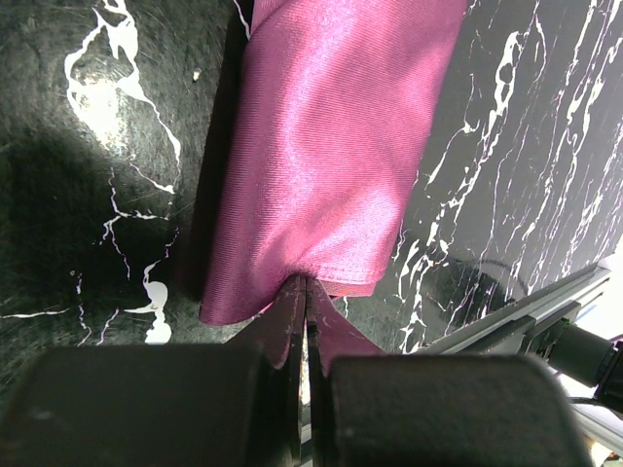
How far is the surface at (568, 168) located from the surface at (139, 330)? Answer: 375 mm
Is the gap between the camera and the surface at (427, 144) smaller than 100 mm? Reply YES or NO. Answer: NO
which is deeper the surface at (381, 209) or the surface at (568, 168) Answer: the surface at (568, 168)
